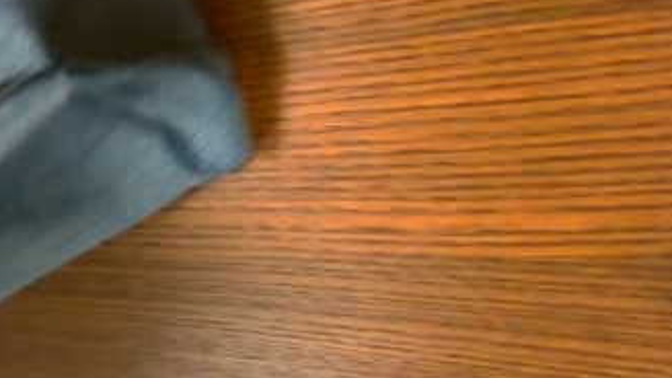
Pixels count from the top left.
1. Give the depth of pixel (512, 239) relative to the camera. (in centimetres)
~15.7 cm
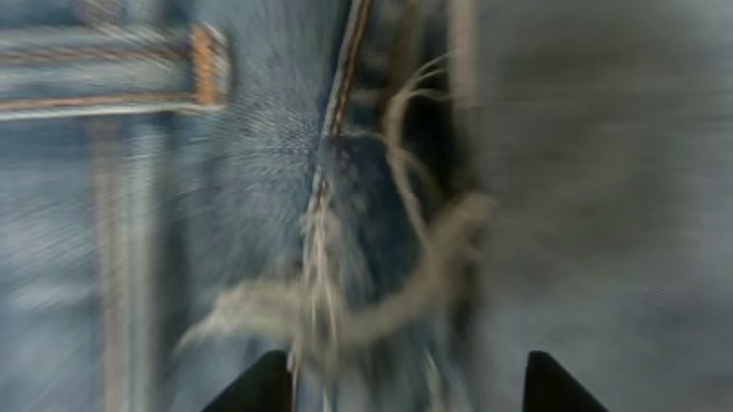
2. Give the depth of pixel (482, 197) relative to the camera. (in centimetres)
~14.8 cm
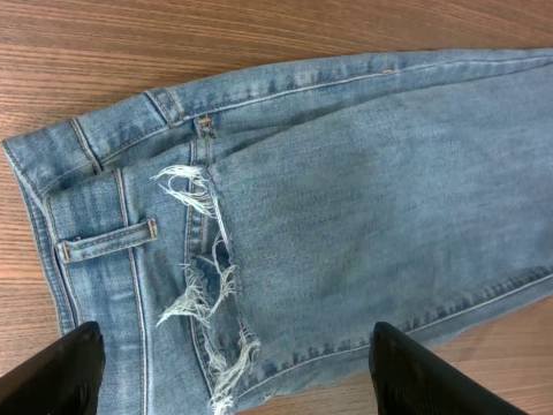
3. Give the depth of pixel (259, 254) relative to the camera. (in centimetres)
~24.9 cm
